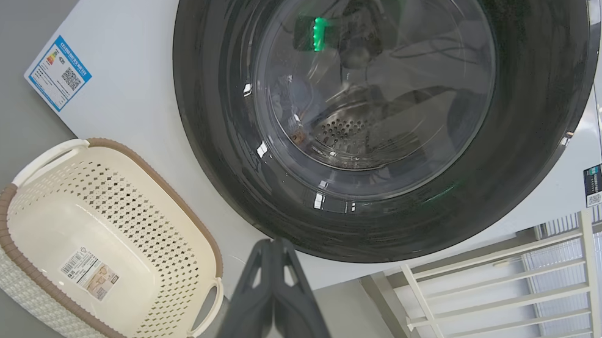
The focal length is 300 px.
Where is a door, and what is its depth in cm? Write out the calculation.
Position in the image: (533, 135)
Edge pixels: (182, 122), (578, 122)
Apparent span = 578 − 182 = 396 px
True span ≈ 44.2 cm
Depth = focal length × true span / apparent span = 300 × 44.2 / 396 = 33.5 cm
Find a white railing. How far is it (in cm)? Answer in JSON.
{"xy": [501, 299], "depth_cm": 129.0}
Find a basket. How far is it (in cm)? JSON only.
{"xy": [4, 208], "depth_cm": 27.7}
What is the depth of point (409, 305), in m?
1.43
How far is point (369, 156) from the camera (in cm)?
41.8
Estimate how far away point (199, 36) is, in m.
0.33
